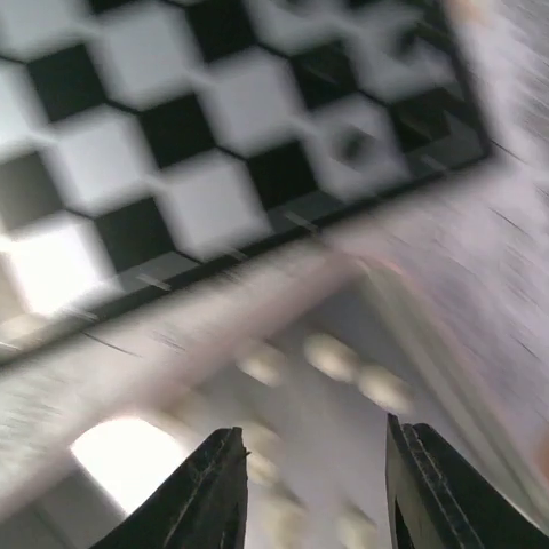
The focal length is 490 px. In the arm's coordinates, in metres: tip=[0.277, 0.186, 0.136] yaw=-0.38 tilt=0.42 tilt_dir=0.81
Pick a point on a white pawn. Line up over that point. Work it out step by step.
White pawn: pixel (332, 357)
Where the gripper would land: (282, 342)
Offset right in the image ≈ 0.022 m
Offset up in the image ≈ -0.007 m
Image right, in the arm's axes = (cos(yaw), sin(yaw)) = (cos(-0.38), sin(-0.38)) = (0.929, -0.371)
Image up, in the arm's axes = (-sin(yaw), cos(yaw)) = (0.371, 0.929)
Move = offset right × image right + offset up × image up = 0.022 × (0.929, -0.371) + (-0.007) × (0.371, 0.929) = (0.018, -0.015) m
Target = tip + move = (0.277, 0.186) + (0.018, -0.015) = (0.295, 0.171) m
Distance to move = √(0.018² + (-0.015)²) = 0.023 m
Lined up before the move (within 0.02 m)? 0.023 ≥ 0.02, so no
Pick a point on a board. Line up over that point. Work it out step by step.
Board: pixel (93, 145)
Where the gripper would land: (282, 342)
Offset right in the image ≈ -0.074 m
Offset up in the image ≈ 0.082 m
Image right, in the arm's axes = (cos(yaw), sin(yaw)) = (cos(-0.38), sin(-0.38)) = (0.929, -0.371)
Image up, in the arm's axes = (-sin(yaw), cos(yaw)) = (0.371, 0.929)
Move = offset right × image right + offset up × image up = -0.074 × (0.929, -0.371) + 0.082 × (0.371, 0.929) = (-0.038, 0.104) m
Target = tip + move = (0.277, 0.186) + (-0.038, 0.104) = (0.239, 0.290) m
Distance to move = √((-0.038)² + 0.104²) = 0.111 m
Lined up before the move (within 0.02 m)? 0.111 ≥ 0.02, so no
